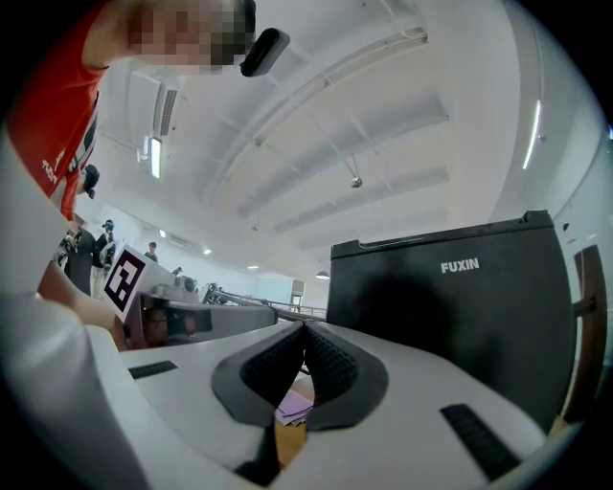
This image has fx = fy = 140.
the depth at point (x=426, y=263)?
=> The camera is 0.162 m from point (x=426, y=263).
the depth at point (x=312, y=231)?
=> The camera is 5.042 m from point (x=312, y=231).
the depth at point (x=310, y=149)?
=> The camera is 2.470 m from point (x=310, y=149).
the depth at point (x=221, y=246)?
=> The camera is 4.684 m from point (x=221, y=246).
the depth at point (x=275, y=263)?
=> The camera is 5.617 m from point (x=275, y=263).
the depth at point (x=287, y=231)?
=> The camera is 5.141 m from point (x=287, y=231).
